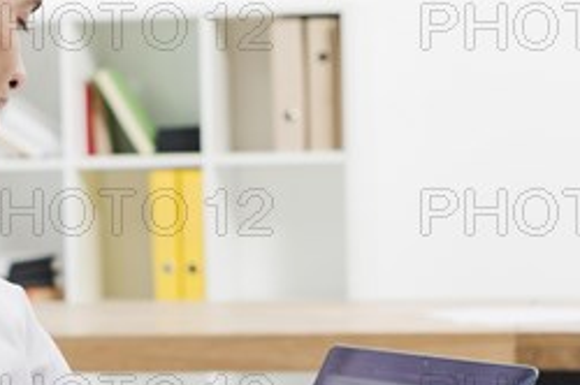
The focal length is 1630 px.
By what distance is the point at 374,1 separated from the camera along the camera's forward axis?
4.24m

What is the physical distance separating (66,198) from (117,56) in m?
0.43

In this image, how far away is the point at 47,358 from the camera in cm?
116

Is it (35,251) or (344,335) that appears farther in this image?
(35,251)

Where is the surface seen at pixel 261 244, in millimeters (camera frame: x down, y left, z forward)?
(136, 76, 4268)

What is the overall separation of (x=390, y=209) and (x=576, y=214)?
0.47 meters

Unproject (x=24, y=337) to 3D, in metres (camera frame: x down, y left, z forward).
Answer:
(0.10, 0.19, 1.13)

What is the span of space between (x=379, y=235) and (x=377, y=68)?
0.43 m

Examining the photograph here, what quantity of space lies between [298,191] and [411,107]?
0.36m

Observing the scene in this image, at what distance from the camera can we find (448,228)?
4.24m

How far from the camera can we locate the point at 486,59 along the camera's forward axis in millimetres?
4240

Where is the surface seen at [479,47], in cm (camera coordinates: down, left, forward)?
(-37, -48, 424)

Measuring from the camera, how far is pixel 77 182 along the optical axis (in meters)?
4.07

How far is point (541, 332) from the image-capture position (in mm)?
2077

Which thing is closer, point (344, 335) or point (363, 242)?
point (344, 335)

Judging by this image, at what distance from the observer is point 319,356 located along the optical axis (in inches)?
83.1

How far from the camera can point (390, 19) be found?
13.9 feet

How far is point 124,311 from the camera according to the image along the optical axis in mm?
2556

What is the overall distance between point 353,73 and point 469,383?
2.57 metres

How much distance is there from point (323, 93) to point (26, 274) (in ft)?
2.85
